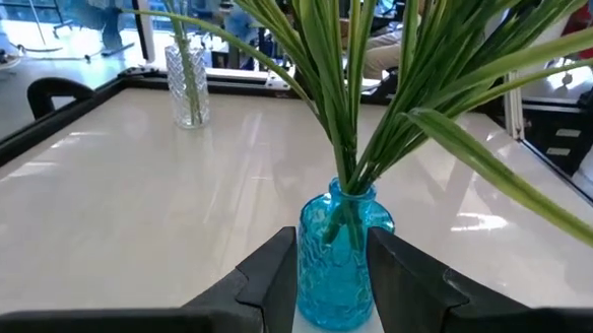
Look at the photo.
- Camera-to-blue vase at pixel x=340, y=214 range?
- Approx. 21.0 centimetres
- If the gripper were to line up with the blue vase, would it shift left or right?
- Right
